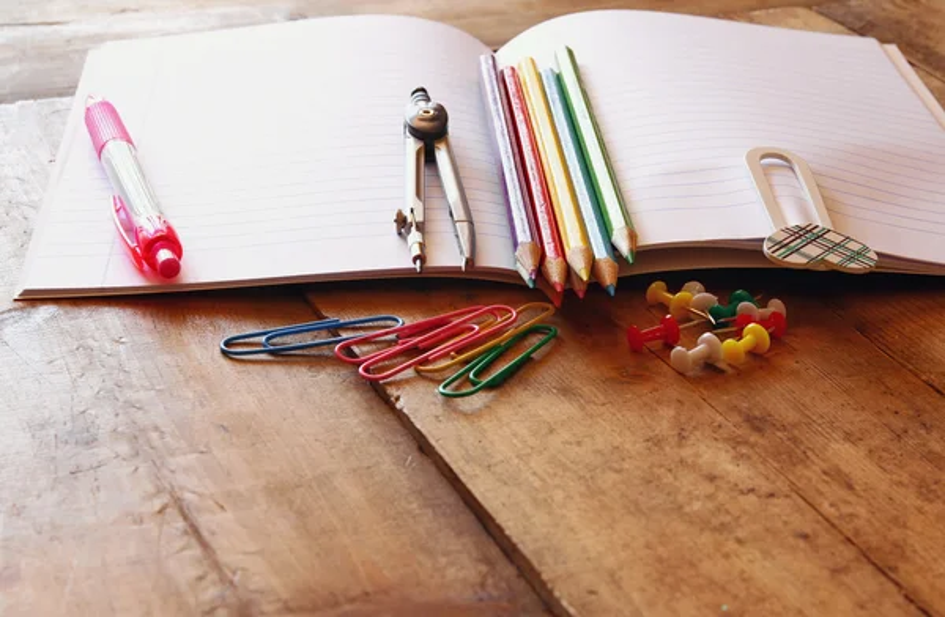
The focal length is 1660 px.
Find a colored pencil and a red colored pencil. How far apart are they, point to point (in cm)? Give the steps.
Colored pencil: at (511, 172), depth: about 58.6 cm
Red colored pencil: at (536, 184), depth: about 57.8 cm
Difference in the image plane: about 1.0 cm
Depth difference = 58.6 - 57.8 = 0.8 cm
Distance = sqrt(difference in the image plane^2 + depth difference^2) = sqrt(1.0^2 + 0.8^2) = 1.3 cm
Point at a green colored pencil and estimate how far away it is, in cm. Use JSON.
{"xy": [597, 158], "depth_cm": 58.7}
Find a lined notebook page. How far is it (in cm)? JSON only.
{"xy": [276, 155], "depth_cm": 60.6}
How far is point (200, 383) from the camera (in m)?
0.52
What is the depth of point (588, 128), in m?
0.60
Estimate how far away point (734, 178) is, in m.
0.58
